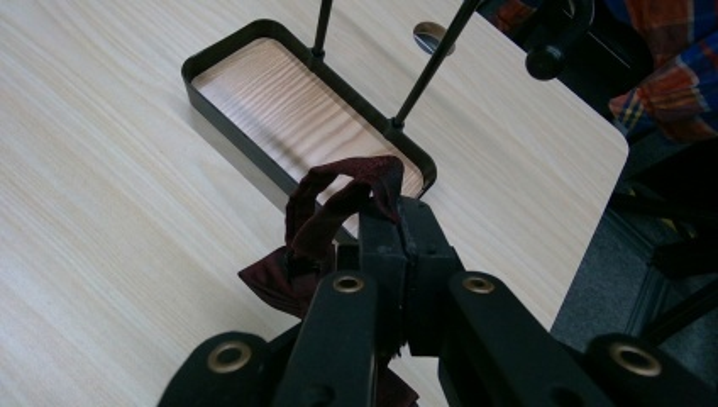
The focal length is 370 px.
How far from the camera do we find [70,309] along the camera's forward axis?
0.223 metres

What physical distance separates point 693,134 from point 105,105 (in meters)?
1.147

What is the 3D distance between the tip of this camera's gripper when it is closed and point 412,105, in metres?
0.185

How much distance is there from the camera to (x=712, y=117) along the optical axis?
79.6 centimetres

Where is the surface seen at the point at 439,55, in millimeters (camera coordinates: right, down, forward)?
(49, -90, 224)

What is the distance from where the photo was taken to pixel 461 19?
7.84 inches

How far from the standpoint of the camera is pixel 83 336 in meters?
0.220

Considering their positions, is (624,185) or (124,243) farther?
(624,185)

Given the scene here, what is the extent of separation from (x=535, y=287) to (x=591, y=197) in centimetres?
12.9

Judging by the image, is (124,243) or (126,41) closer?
(124,243)

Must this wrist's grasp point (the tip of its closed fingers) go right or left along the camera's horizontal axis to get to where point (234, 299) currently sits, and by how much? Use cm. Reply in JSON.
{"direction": "left", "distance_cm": 9.3}

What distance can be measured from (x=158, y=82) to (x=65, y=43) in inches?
2.90

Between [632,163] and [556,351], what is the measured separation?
4.745 ft

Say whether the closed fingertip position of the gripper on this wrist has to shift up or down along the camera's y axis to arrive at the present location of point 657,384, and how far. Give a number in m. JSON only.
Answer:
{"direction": "down", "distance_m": 0.019}

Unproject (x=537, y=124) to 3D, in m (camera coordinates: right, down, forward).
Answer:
(0.191, -0.084, 0.392)

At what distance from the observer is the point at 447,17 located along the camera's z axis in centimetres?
41.9

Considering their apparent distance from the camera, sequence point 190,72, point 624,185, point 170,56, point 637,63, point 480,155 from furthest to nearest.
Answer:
point 624,185
point 637,63
point 480,155
point 170,56
point 190,72

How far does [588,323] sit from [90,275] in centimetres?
118.4

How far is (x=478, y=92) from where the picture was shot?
0.386 meters

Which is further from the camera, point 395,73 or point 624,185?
point 624,185

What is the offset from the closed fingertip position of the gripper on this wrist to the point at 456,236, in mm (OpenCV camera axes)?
(75, 22, 203)

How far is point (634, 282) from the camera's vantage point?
1125mm

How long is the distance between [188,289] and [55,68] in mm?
199

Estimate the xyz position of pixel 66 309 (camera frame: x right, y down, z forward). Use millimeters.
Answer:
(-178, 65, 223)

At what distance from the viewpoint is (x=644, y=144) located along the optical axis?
3.775ft

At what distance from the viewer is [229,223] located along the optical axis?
0.880ft

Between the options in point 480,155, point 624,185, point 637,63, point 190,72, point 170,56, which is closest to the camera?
point 190,72
